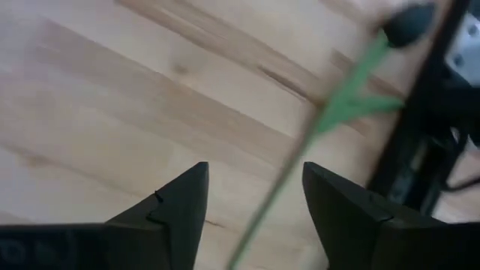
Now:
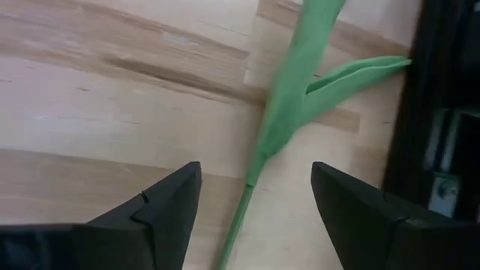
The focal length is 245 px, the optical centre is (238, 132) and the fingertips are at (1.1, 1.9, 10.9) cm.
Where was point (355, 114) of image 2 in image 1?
[367, 125]
